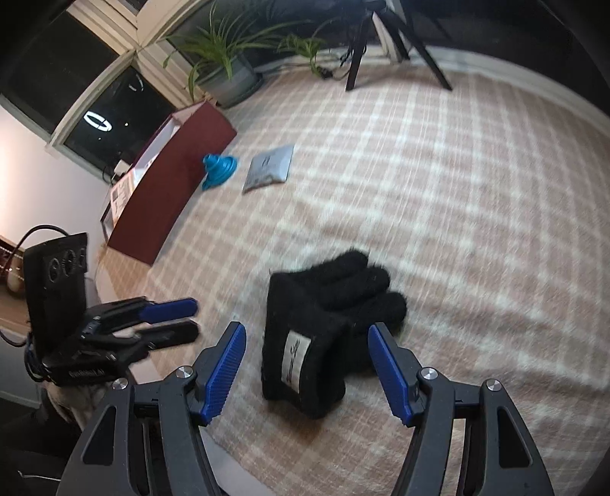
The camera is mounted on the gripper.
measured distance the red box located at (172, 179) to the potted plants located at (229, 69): 274 mm
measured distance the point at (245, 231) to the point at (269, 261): 63 mm
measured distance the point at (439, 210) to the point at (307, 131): 230 mm
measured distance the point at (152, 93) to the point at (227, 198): 720 mm
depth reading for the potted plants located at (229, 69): 348 mm
